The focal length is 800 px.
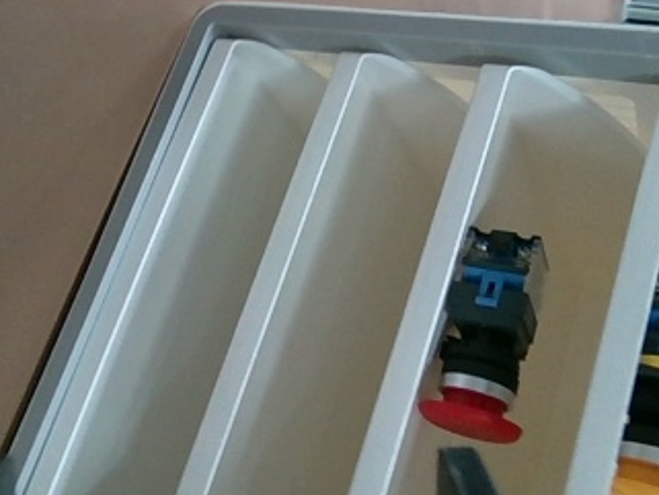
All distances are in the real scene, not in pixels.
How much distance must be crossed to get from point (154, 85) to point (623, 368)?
0.748ft

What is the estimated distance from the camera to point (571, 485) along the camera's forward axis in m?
0.251

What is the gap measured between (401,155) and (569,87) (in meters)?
0.084

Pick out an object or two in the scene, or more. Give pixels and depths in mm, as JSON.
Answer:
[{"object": "red-capped button", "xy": [483, 331], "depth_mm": 310}]

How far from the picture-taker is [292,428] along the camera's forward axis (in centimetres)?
32.5

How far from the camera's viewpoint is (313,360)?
332 mm

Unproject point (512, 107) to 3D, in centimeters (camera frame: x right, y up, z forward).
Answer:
(7.2, 5.5, 31.5)

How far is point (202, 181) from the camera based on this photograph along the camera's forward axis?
1.179 feet

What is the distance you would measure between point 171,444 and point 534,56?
0.226 m

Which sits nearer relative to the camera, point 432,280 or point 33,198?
point 432,280

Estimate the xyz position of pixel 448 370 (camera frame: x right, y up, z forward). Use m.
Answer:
(0.044, -0.045, 0.306)

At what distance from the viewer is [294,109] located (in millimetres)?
382

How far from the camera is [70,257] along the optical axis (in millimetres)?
336

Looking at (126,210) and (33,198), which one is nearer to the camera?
(33,198)

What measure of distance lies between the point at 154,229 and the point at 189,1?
0.370ft

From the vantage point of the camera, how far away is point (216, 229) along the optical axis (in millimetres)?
369

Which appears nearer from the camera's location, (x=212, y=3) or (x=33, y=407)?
(x=33, y=407)

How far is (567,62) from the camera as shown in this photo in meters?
0.305
